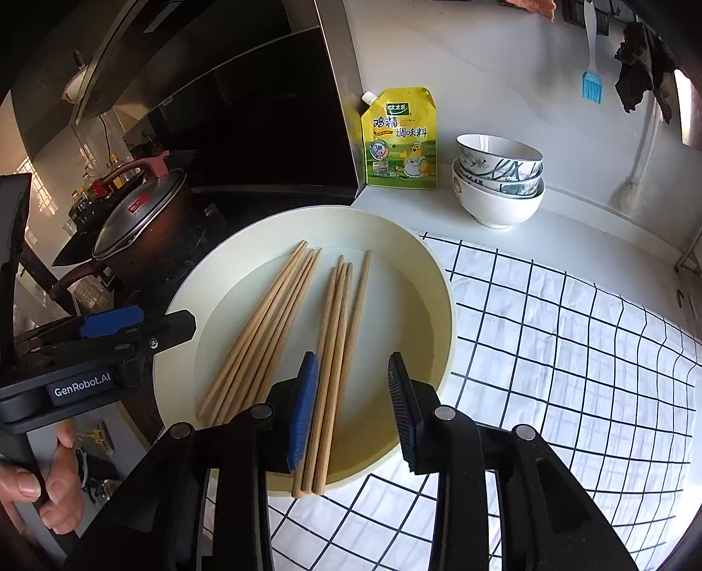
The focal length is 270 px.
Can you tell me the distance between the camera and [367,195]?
43.5 centimetres

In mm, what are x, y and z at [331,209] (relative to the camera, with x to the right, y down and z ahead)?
(-24, -101, 292)

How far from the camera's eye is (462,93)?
28.5 cm

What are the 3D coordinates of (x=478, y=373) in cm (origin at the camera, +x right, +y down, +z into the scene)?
(12.1, 7.1, 23.3)

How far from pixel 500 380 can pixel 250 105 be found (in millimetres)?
540

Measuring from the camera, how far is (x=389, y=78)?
0.314 m

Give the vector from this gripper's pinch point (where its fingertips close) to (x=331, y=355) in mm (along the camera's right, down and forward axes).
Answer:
(-20, 14, 114)

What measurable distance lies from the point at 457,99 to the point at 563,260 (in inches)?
10.95

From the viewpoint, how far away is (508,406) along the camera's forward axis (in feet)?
0.680

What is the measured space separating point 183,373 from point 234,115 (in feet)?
1.479

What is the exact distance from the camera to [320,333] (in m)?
0.260

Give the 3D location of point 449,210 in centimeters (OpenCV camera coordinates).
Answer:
(14.8, -13.7, 38.0)

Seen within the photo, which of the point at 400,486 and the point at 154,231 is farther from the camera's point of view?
the point at 154,231

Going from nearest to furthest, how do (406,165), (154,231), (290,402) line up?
(290,402), (154,231), (406,165)

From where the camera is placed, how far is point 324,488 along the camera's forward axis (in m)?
0.132

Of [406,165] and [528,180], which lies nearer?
[528,180]

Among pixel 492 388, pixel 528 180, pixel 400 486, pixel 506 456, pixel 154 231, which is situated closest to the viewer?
pixel 506 456

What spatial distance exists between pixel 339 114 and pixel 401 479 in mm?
449

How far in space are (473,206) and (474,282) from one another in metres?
0.104

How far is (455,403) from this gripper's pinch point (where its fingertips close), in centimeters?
14.4

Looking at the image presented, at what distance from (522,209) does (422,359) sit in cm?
22.6

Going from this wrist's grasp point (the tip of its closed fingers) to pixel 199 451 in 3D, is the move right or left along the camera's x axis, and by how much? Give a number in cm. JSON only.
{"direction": "left", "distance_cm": 4.6}

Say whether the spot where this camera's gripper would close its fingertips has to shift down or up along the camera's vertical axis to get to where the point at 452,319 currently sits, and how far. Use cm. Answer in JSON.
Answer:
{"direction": "up", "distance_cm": 2.2}

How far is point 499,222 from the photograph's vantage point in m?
0.309

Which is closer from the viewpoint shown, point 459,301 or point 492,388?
point 492,388

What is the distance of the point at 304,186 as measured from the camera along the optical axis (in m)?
0.473

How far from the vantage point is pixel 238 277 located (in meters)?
0.326
